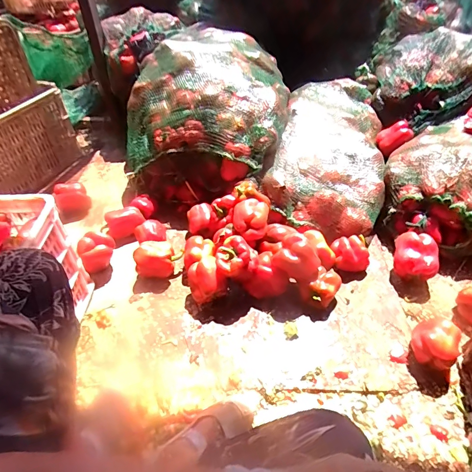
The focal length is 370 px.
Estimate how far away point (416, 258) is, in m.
0.923
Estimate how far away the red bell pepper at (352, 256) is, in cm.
100.3
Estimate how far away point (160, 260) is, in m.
0.958
